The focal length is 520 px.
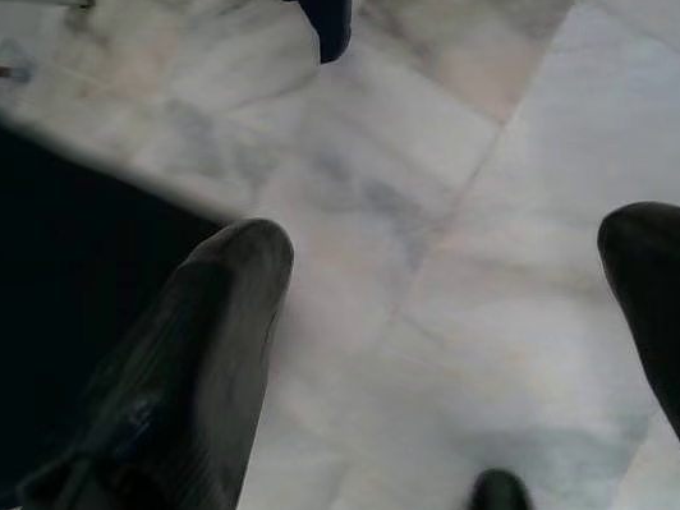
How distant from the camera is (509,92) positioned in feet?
2.345

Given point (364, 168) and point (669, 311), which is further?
point (364, 168)

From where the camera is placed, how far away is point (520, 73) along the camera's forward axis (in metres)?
0.716

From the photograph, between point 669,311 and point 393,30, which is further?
point 393,30

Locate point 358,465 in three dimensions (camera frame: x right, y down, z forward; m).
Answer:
(0.025, 0.269, 0.669)

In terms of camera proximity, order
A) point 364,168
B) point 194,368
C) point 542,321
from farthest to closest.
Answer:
point 364,168
point 542,321
point 194,368

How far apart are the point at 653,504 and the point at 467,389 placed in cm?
23.3

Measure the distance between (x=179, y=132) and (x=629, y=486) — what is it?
31.83 inches

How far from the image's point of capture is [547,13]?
725mm

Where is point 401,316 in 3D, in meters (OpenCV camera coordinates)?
(0.083, 0.080, 0.683)

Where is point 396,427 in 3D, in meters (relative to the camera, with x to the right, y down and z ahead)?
(0.073, 0.219, 0.661)

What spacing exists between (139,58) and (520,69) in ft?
2.153

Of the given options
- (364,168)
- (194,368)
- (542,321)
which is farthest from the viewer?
(364,168)

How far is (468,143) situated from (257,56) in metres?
0.391

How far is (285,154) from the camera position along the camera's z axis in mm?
807

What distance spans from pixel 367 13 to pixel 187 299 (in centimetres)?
86.0

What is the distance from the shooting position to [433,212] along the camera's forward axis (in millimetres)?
702

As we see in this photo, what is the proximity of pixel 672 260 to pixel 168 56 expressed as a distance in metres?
0.967

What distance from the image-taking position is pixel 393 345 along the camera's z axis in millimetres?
679

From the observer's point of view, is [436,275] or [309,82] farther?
[309,82]

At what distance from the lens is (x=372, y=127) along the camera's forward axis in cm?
77.5

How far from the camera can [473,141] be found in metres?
0.712

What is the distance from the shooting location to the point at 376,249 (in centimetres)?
71.6
